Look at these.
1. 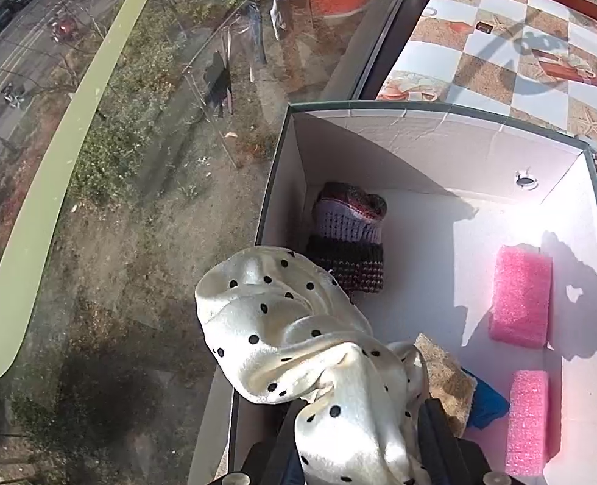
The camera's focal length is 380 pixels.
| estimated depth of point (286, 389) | 0.110m |
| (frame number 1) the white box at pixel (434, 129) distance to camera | 0.235m |
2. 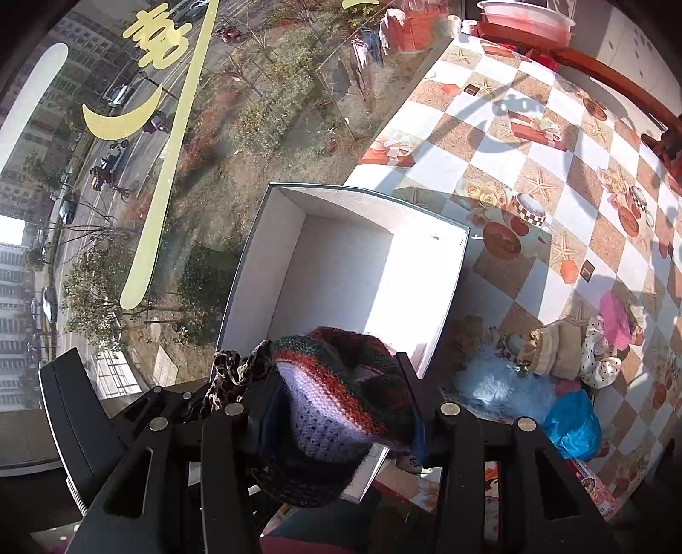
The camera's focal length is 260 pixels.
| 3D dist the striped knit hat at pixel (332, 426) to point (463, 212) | 0.292m |
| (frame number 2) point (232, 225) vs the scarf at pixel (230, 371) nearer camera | The scarf at pixel (230, 371) |
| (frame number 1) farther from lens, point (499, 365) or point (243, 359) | Point (499, 365) |
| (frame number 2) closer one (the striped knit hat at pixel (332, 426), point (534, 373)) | The striped knit hat at pixel (332, 426) |
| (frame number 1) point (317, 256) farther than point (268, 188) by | 0.039m |
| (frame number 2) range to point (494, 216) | 0.275m |
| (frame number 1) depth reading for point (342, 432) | 0.091m |
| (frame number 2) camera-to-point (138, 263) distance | 0.239m |
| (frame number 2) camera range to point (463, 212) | 0.287m |
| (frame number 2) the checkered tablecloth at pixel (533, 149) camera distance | 0.255m |
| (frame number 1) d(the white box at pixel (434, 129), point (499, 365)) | 0.176m |
